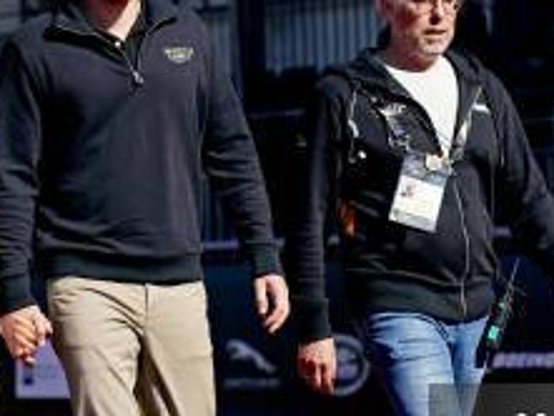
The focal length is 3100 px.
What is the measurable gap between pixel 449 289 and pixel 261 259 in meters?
0.78

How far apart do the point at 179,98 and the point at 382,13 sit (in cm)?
100

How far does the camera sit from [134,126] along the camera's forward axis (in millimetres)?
7939

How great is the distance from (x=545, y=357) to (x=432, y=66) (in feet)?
29.3

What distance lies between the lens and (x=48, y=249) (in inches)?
313

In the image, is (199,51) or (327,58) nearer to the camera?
(199,51)

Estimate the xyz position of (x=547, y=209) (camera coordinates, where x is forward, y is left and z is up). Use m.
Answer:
(9.10, -0.80, 0.00)

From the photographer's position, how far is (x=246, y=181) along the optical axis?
8.32m

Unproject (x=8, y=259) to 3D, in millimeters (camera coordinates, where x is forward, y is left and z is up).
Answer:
(7815, 677, -130)

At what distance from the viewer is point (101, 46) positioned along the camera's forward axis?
796 centimetres

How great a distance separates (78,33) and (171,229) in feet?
1.82

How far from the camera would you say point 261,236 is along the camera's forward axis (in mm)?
8235

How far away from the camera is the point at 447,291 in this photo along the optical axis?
874cm

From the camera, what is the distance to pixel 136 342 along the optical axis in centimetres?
797

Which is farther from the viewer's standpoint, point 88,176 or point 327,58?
point 327,58

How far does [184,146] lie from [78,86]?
0.33m

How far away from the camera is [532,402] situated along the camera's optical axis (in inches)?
679

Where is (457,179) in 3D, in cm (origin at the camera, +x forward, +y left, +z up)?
(879, -51, 8)

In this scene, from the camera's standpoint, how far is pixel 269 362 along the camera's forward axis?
64.0 ft

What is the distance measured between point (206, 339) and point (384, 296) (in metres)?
0.75
